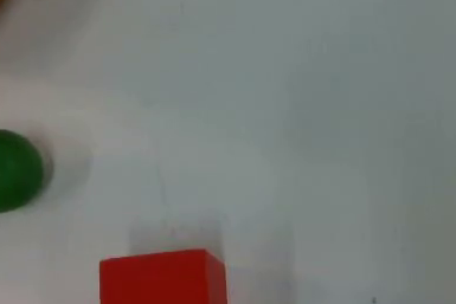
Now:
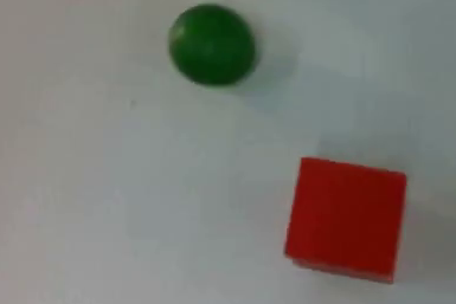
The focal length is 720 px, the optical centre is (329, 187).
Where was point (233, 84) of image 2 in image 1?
[28, 204]
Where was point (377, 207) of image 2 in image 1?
[183, 288]
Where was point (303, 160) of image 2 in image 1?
[102, 263]
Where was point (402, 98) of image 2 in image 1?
[199, 172]
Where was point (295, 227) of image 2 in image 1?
out of view
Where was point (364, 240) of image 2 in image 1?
out of view
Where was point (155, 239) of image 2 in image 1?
out of view
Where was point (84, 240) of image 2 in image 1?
out of view
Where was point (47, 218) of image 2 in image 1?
out of view
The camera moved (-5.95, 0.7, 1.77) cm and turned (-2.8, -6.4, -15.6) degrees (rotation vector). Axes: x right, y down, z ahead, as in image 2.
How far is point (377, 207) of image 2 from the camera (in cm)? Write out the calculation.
Match in image 1: (183, 288)
Lens distortion: small
With the camera's turn undone = (183, 288) rotated by (2.8, 6.4, 15.6) degrees = (248, 220)
Parallax in x = 248 - 377 = -129 px
Pixels from centre = 248 - 329 = -81 px
Depth = (focal length * move right - pixels from centre * move ahead) / parallax = (720 * (-5.95) - (-81) * 1.77) / (-129) = (-4284 - (-143.37)) / (-129) = -4140.63 / (-129) = 32.1 cm
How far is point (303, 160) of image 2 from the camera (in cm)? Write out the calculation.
Match in image 1: (102, 263)
Lens distortion: small
With the camera's turn undone = (102, 263) rotated by (2.8, 6.4, 15.6) degrees = (180, 175)
Parallax in x = 180 - 303 = -123 px
Pixels from centre = 180 - 329 = -149 px
Depth = (focal length * move right - pixels from centre * move ahead) / parallax = (720 * (-5.95) - (-149) * 1.77) / (-123) = (-4284 - (-263.73)) / (-123) = -4020.27 / (-123) = 32.7 cm
